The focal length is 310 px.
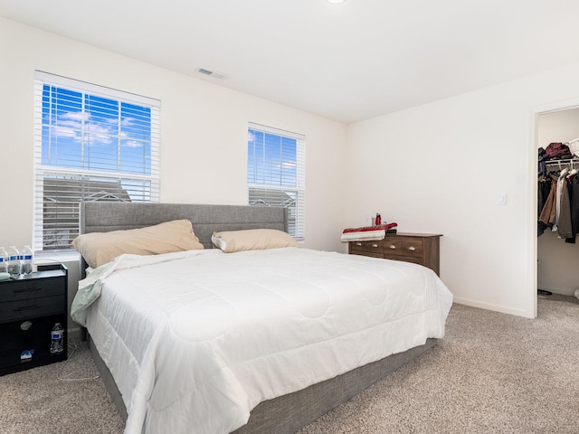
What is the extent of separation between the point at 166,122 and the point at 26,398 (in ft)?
7.95

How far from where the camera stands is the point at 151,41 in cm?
264

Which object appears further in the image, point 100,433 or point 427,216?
point 427,216

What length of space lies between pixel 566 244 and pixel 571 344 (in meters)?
2.36

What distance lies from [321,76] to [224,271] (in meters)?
2.35

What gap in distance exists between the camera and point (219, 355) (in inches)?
42.8

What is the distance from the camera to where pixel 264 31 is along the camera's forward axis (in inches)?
97.5

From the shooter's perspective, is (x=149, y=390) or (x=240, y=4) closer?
(x=149, y=390)

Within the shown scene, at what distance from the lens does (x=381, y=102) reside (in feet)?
13.2

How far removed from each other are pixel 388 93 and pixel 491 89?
1.09m

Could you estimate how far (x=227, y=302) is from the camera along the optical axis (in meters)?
1.31

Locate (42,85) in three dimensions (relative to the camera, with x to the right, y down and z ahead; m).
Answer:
(-2.01, -1.07, 2.55)

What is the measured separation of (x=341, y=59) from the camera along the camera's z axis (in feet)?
9.53

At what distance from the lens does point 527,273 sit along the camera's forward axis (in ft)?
10.6

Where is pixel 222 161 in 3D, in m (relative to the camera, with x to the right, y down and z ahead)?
(-0.77, -0.63, 3.57)

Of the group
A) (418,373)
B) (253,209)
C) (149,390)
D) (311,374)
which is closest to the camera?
(149,390)

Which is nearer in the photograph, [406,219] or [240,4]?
[240,4]

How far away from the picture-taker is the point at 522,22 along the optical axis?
2.29 meters

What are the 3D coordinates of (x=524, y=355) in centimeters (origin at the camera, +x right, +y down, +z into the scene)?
(172, 102, 229)

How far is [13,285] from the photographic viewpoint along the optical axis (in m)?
1.99

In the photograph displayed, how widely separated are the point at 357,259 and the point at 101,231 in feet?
7.19

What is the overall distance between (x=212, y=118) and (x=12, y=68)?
167cm

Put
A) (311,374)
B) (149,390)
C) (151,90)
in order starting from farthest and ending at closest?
(151,90) → (311,374) → (149,390)
